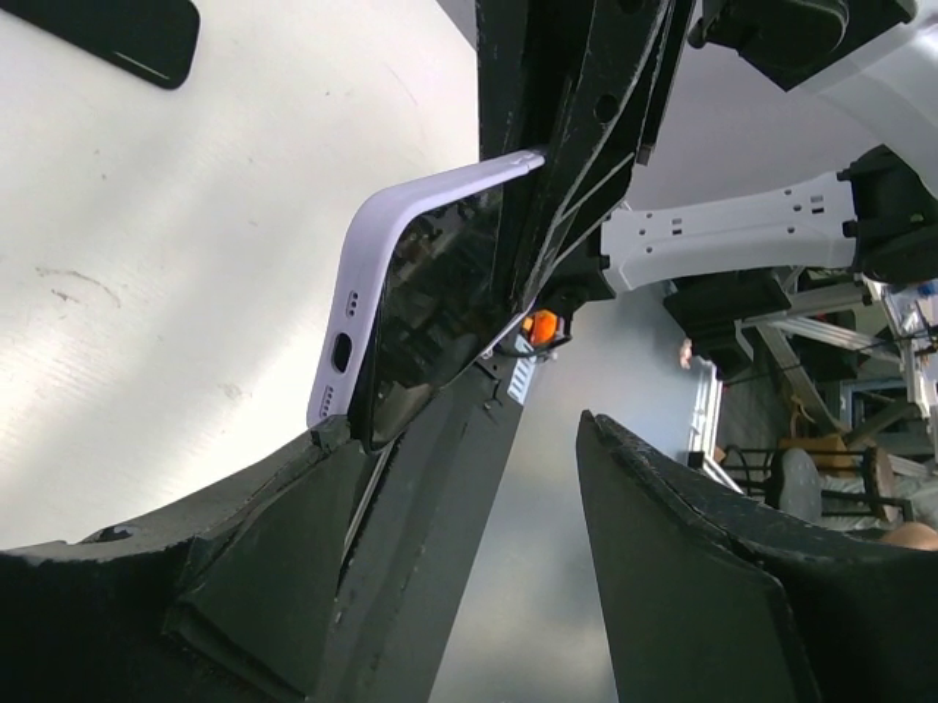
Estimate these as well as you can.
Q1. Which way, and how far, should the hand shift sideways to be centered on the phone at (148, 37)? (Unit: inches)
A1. From here, 9.1 in to the left.

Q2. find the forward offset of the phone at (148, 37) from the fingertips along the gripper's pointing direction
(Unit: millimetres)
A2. I'd say 343 mm.

